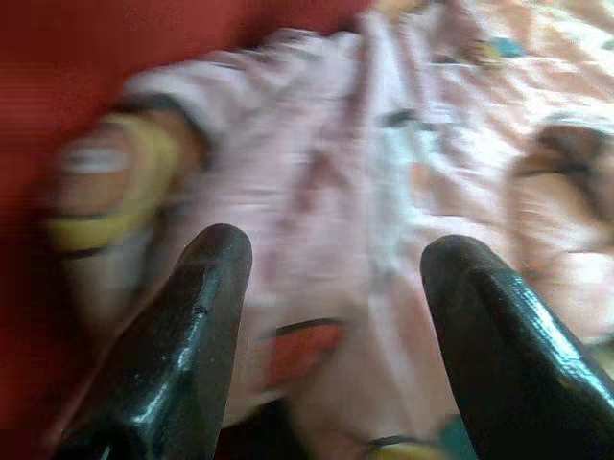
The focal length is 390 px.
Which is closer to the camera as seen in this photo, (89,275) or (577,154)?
(89,275)

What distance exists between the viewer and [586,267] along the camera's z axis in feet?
0.772

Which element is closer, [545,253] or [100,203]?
[100,203]

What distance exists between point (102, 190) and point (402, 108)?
0.224m

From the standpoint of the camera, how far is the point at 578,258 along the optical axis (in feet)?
0.793

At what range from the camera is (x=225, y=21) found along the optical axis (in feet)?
0.783

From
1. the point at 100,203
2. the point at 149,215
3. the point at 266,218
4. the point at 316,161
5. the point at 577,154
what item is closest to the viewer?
the point at 100,203

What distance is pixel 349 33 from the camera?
0.418 m

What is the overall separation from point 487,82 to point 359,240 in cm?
37.3

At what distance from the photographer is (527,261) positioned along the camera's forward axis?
0.257m

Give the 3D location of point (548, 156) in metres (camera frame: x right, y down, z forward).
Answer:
(0.203, -0.061, 0.329)

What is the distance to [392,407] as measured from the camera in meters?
0.218

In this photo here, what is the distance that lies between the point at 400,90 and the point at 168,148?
0.671 feet

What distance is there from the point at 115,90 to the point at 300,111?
113 millimetres

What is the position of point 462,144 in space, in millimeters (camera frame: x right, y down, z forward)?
(148, -81, 375)

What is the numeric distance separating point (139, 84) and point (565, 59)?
2.166 feet

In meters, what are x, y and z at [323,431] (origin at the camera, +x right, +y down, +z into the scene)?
(0.009, 0.124, 0.235)

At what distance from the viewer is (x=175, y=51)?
197mm

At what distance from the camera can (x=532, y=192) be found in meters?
0.306

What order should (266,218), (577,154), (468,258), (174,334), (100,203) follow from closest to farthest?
(174,334) → (468,258) → (100,203) → (266,218) → (577,154)

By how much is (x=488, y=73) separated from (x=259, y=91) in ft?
1.269

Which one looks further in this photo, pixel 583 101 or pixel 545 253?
pixel 583 101

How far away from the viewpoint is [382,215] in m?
0.243
